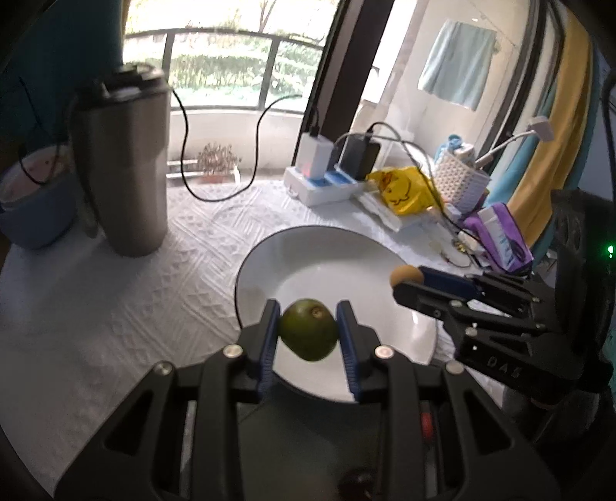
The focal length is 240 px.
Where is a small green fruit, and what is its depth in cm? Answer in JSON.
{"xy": [308, 330], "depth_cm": 10.2}
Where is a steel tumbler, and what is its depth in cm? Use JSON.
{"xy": [123, 162], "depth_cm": 12.5}
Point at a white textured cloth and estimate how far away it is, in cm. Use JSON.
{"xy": [115, 292], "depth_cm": 15.5}
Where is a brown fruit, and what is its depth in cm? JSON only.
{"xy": [405, 276], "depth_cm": 16.3}
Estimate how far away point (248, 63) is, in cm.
128.7
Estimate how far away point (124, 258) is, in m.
0.18
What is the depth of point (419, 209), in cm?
33.0
